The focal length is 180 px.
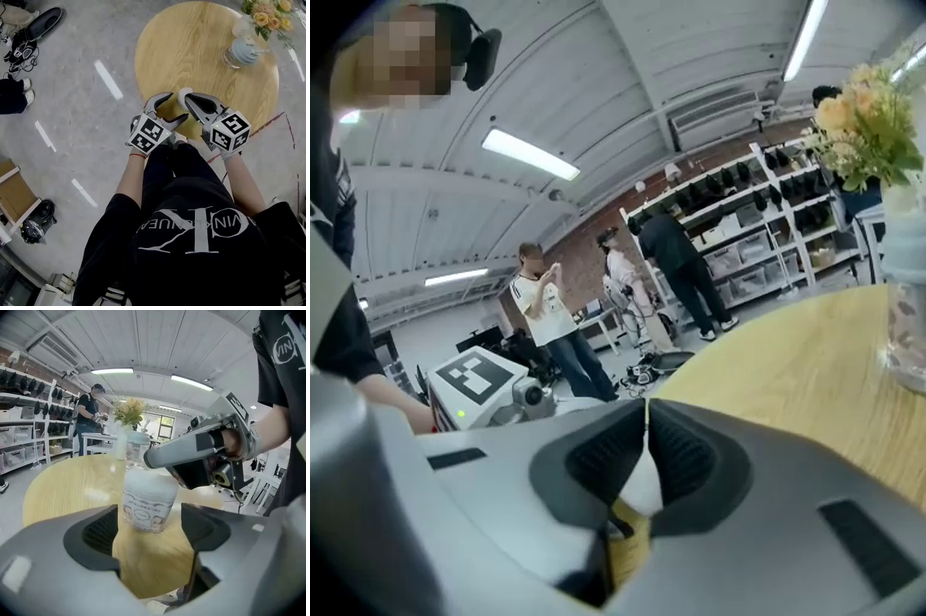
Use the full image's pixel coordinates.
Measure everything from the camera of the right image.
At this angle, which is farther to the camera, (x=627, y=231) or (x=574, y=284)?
(x=574, y=284)

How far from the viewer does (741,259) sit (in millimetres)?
1876

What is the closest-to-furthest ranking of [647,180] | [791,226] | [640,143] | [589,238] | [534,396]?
1. [534,396]
2. [791,226]
3. [640,143]
4. [647,180]
5. [589,238]

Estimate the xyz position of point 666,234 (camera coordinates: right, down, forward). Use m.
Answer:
(0.480, -0.763, 1.722)

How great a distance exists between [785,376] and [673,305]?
2.436 metres

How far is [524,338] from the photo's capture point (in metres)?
2.763

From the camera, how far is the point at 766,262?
184.3 cm

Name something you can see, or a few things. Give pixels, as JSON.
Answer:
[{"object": "thin white lid", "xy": [637, 480]}]

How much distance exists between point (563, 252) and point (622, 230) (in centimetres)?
141.3

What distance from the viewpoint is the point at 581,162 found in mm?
2060

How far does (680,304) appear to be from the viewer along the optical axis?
247.4cm

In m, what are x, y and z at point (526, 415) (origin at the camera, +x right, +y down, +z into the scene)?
(-0.088, 0.098, 0.149)

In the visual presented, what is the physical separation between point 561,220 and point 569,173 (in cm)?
170.1

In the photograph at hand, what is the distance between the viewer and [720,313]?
1.792 meters

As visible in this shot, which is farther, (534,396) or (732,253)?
(732,253)

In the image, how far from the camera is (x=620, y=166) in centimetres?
263.1

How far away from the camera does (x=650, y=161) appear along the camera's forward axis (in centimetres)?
255.3

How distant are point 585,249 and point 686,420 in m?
3.740
